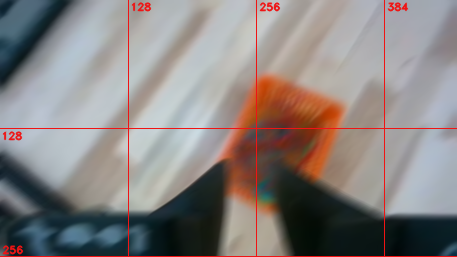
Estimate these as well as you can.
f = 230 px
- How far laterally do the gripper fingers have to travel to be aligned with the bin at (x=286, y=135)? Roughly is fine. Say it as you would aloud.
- Right: six centimetres
